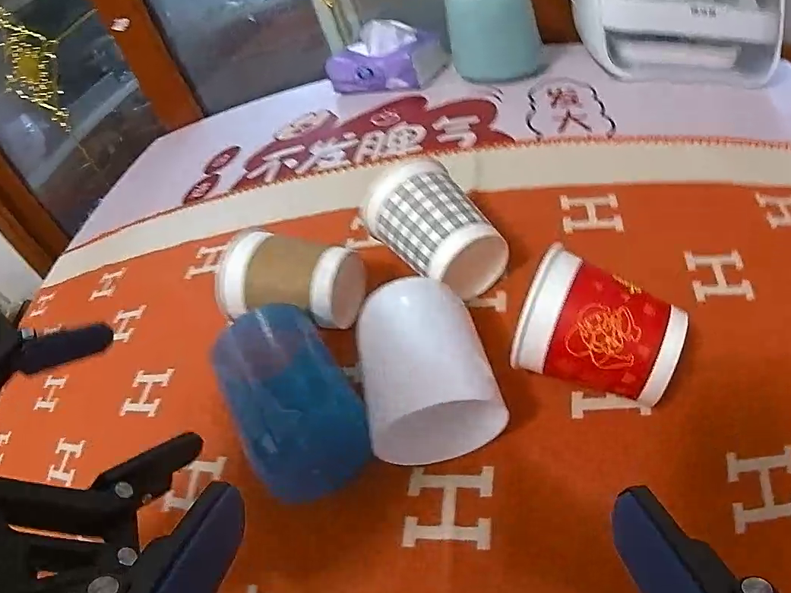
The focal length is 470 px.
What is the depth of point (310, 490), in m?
0.240
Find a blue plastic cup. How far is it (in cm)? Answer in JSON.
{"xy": [289, 405], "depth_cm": 22.7}
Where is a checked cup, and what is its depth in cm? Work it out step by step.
Location: (434, 226)
Edge pixels: (405, 262), (469, 198)
Span in the image = √((469 - 405)² + (262 - 198)²) = 91 px
Actual span ≈ 5.8 cm
Distance from the camera = focal length · actual span / span in the image = 470 · 5.8 / 91 = 30.0 cm
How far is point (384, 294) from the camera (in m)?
0.257
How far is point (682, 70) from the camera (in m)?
0.414
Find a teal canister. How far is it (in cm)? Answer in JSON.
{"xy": [489, 25], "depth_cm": 42.5}
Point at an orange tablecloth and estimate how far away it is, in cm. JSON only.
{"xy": [558, 565], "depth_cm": 20.6}
